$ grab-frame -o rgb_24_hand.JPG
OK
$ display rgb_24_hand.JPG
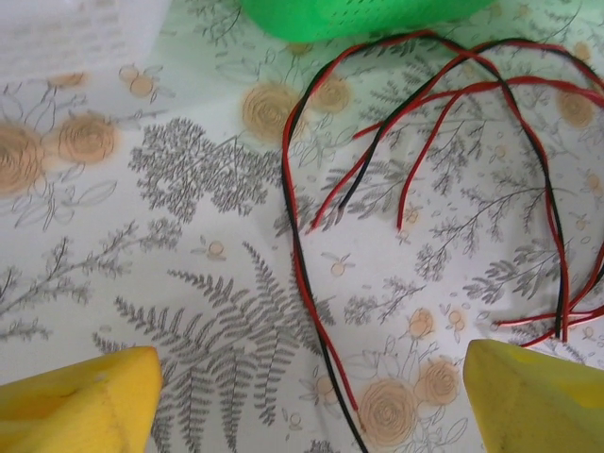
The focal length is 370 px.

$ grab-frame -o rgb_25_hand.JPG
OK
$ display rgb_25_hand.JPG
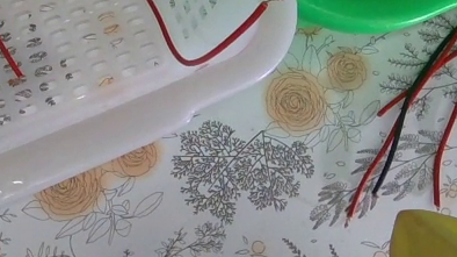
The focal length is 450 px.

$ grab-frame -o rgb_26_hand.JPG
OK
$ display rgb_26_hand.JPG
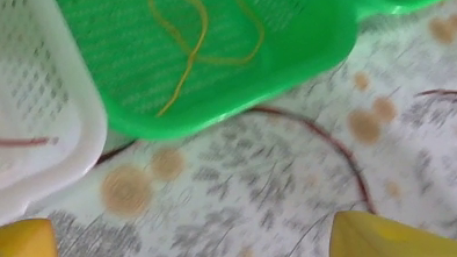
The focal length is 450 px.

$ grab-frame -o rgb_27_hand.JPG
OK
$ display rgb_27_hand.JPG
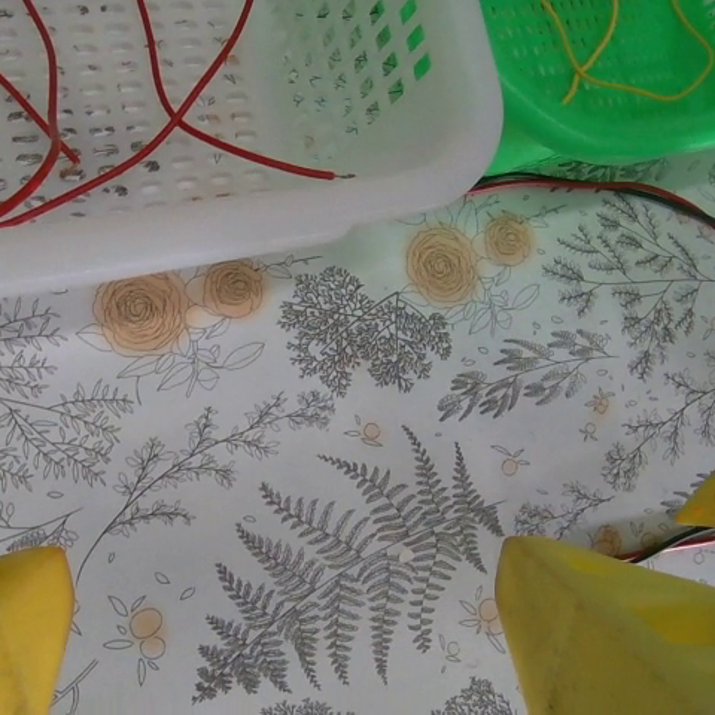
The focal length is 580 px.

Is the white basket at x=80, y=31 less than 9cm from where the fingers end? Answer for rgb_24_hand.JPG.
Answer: nope
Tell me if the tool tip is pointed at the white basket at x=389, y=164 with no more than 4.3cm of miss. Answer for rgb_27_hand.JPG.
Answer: nope
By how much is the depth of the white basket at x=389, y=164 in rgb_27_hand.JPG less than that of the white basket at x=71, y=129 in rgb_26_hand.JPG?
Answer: 10.0cm
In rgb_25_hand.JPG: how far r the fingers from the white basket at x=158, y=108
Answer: about 7.9cm
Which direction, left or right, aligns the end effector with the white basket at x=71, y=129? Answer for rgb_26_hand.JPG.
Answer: left
